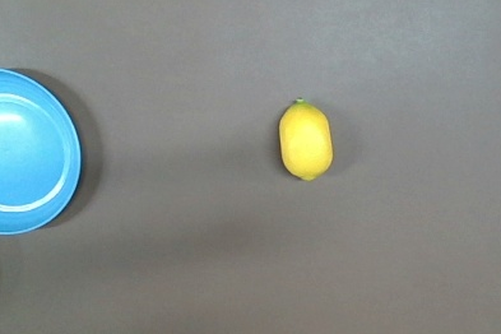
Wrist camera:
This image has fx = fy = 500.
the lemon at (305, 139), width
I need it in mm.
Around 53 mm.

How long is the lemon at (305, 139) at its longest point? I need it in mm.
Around 93 mm.

